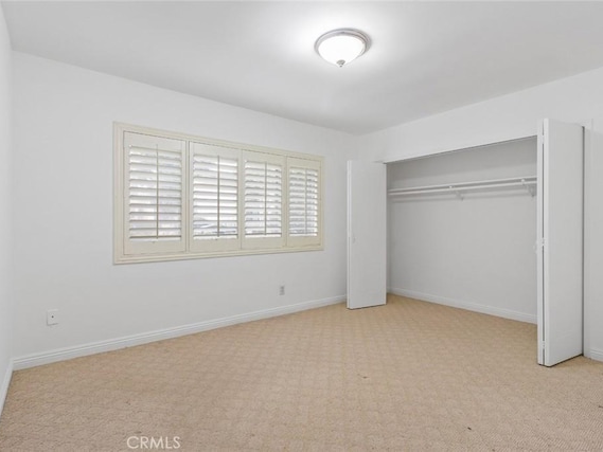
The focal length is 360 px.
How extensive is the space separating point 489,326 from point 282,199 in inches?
109

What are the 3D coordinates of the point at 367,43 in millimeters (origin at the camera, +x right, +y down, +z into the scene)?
(480, -1332, 2634)

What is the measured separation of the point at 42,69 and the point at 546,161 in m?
4.10

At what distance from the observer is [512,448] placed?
187cm

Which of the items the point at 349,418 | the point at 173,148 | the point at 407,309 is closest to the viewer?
the point at 349,418

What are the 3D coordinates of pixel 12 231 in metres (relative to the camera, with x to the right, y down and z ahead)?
(-2.22, 0.04, 2.77)

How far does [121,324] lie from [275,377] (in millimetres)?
1604

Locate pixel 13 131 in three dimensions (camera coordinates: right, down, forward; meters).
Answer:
(-2.23, -0.73, 2.80)

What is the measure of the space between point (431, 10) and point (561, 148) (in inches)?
64.3

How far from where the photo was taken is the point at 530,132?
349 cm

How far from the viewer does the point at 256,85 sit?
137 inches

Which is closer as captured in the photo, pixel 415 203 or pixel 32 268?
pixel 32 268

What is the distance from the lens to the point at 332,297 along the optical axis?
16.6 ft

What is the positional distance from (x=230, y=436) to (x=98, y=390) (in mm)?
1147

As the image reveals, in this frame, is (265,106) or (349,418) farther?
(265,106)

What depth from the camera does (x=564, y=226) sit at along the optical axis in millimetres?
2968

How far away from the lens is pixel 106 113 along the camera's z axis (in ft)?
10.6

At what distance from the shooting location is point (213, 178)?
391 centimetres

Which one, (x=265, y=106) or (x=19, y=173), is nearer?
(x=19, y=173)

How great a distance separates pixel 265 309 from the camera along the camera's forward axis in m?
4.35

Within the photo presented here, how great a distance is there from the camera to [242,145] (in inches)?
163

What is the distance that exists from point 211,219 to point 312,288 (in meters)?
1.71

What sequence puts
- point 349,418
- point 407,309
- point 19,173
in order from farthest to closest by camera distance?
point 407,309
point 19,173
point 349,418
